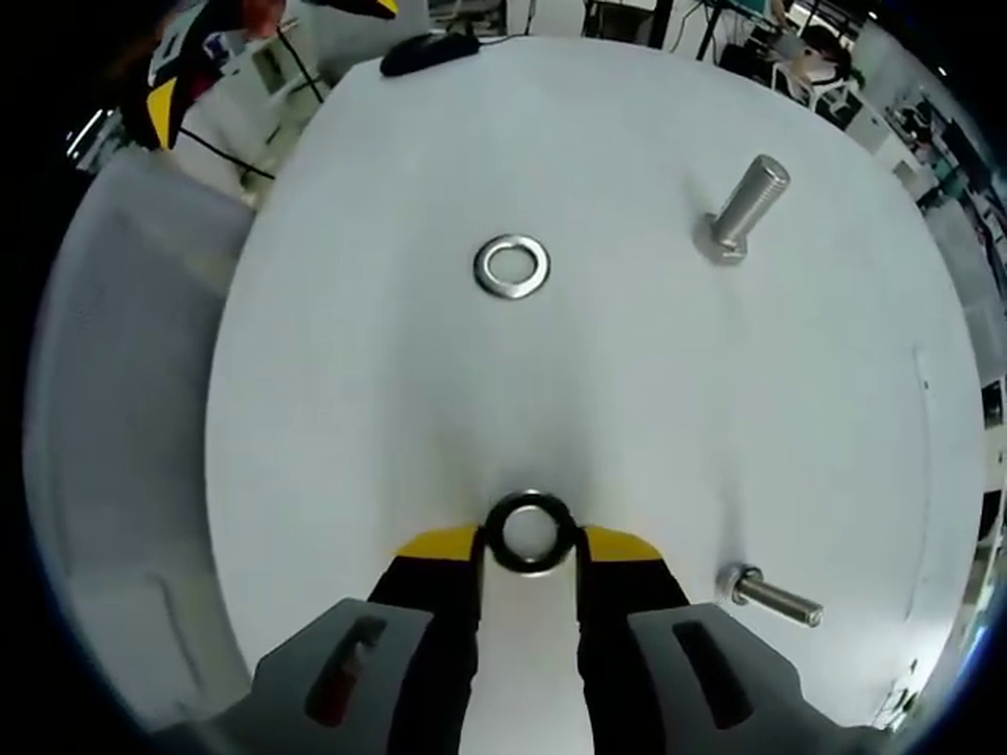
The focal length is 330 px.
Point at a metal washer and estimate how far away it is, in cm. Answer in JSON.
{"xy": [509, 243], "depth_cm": 15.0}
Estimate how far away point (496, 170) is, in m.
0.17
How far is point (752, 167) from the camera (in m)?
0.10
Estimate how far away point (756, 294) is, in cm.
14.4
